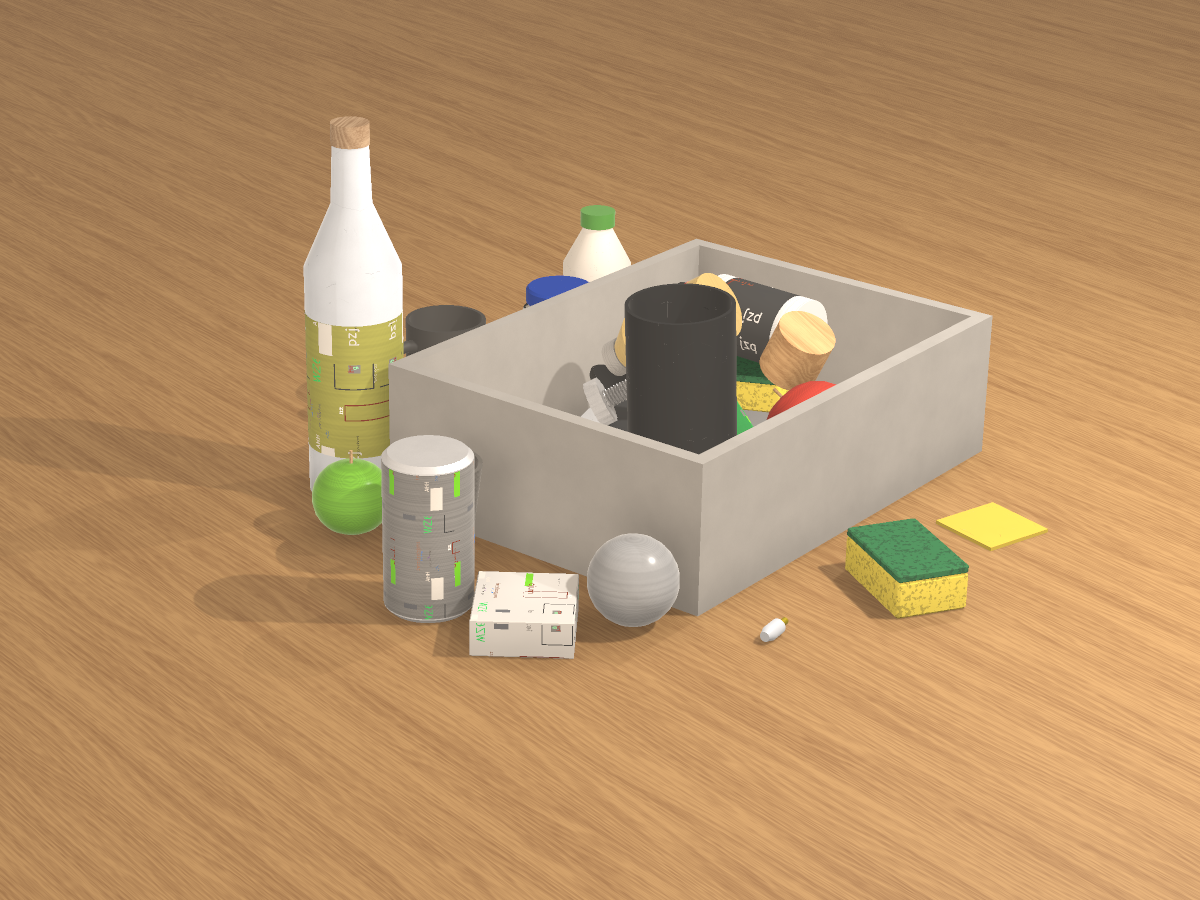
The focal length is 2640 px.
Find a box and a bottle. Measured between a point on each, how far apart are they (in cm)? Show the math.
Box: pixel (524, 615), depth: about 184.6 cm
Bottle: pixel (350, 312), depth: about 201.8 cm
Offset across the image: about 26.0 cm
Depth offset = 201.8 - 184.6 = 17.2 cm
Distance = sqrt(offset across the image^2 + depth offset^2) = sqrt(26.0^2 + 17.2^2) = 31.2 cm
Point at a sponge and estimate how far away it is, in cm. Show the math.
Pixel: (906, 568)
Edges: (853, 576), (962, 560)
Span in pixels = sqrt((962 - 853)^2 + (576 - 560)^2) = 110 px
Physical span: about 8.5 cm
Distance = focal length * physical span / span in pixels = 2640 * 8.5 / 110 = 204.0 cm
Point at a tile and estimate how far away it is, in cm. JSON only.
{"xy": [991, 526], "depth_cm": 205.6}
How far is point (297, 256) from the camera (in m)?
2.63
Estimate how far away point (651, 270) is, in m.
2.26
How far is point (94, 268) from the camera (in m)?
2.59
